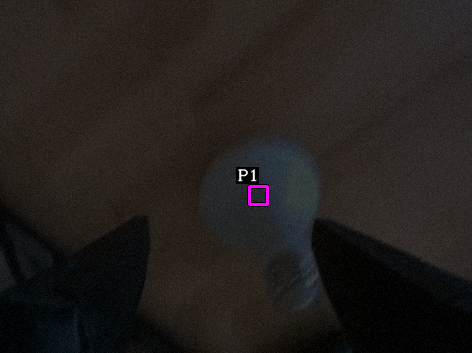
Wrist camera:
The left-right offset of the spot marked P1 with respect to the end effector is four centimetres to the right.
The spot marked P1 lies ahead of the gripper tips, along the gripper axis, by thirteen centimetres.
